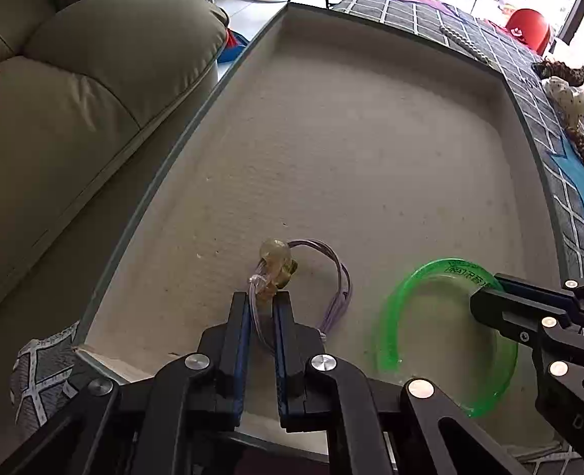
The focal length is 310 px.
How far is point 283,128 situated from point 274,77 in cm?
5.4

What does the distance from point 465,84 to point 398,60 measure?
0.066m

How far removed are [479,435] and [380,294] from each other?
8.9 centimetres

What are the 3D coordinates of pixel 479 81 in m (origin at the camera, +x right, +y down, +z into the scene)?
(0.173, -0.135, 0.219)

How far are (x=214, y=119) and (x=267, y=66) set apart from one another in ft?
0.274

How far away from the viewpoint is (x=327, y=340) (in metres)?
0.125

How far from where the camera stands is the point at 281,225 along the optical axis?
147mm

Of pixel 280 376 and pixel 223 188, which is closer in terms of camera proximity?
pixel 280 376

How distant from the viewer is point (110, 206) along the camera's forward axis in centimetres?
37.5

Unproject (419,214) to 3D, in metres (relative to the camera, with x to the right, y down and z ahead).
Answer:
(0.070, -0.012, 0.161)

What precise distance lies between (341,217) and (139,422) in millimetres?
124

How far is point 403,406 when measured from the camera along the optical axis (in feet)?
0.224

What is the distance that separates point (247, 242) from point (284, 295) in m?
0.035

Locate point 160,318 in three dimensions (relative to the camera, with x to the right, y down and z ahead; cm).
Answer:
(-5.3, 3.4, 11.8)

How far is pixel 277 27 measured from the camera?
208 millimetres

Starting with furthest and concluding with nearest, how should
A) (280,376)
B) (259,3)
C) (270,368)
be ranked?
1. (259,3)
2. (270,368)
3. (280,376)

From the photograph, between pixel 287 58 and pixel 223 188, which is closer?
pixel 223 188

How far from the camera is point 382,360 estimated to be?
121 mm

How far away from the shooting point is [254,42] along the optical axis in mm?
179

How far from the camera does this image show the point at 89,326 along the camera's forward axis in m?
0.089

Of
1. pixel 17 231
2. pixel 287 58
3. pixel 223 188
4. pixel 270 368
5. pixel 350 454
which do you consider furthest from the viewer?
pixel 17 231

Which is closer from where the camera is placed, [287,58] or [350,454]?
[350,454]

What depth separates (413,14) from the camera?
336 millimetres
